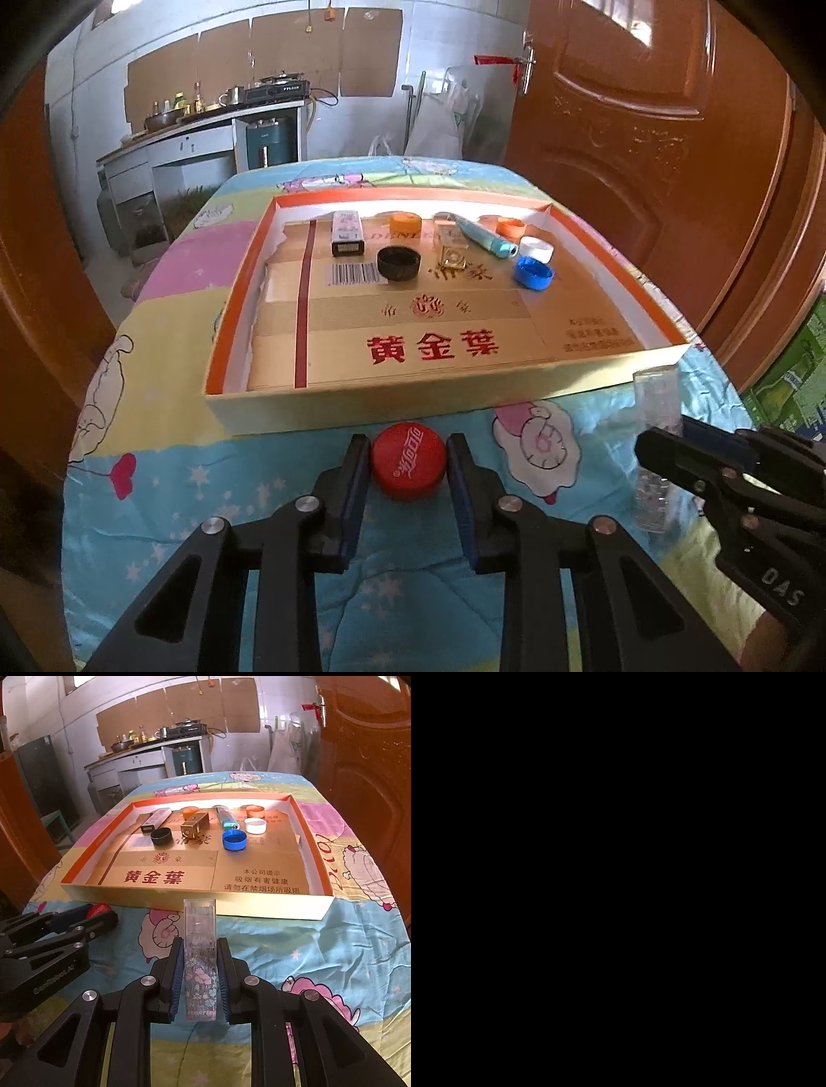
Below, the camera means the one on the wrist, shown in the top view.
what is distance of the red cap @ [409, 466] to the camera 11cm.
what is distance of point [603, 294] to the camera 24cm.
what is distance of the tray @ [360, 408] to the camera 13cm.
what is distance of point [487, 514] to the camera 8cm.
